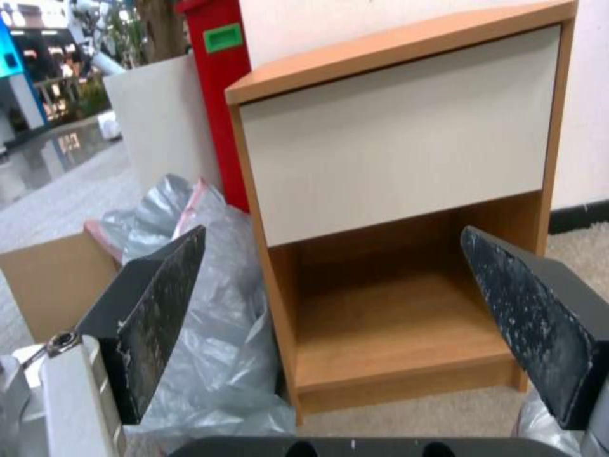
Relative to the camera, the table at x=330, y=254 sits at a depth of 775 millimetres.
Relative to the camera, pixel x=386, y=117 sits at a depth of 363 millimetres.
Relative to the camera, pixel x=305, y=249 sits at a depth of 773 millimetres.
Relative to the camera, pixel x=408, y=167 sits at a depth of 385 millimetres.
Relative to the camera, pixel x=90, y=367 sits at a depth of 65 millimetres.
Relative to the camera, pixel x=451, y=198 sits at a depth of 399 millimetres.
